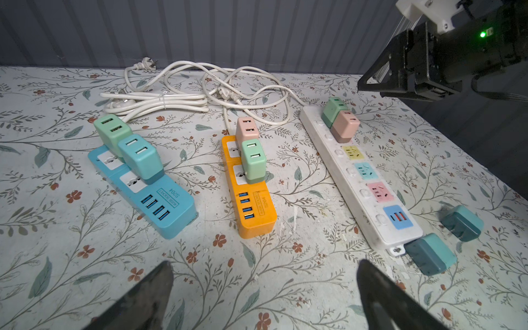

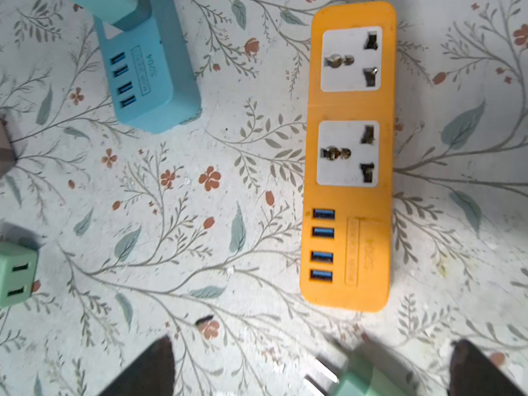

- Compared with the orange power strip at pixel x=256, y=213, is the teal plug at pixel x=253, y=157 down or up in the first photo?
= up
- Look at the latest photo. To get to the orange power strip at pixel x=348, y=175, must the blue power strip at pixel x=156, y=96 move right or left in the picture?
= right
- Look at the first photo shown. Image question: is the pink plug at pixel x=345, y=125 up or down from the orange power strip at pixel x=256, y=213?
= up
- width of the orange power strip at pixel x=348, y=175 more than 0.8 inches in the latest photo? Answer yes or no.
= Yes
